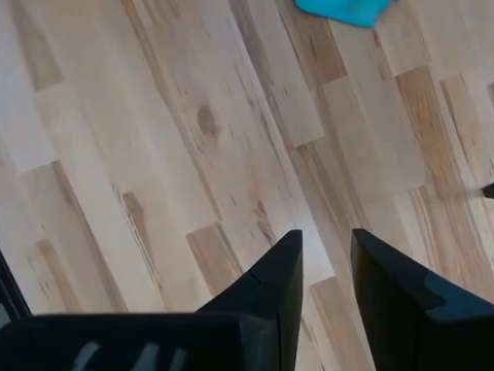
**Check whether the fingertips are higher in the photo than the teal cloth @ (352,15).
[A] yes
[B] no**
B

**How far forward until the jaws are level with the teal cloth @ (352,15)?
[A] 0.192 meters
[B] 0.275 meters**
B

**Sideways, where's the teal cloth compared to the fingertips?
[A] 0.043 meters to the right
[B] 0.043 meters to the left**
A

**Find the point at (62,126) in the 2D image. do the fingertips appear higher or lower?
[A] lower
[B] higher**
A

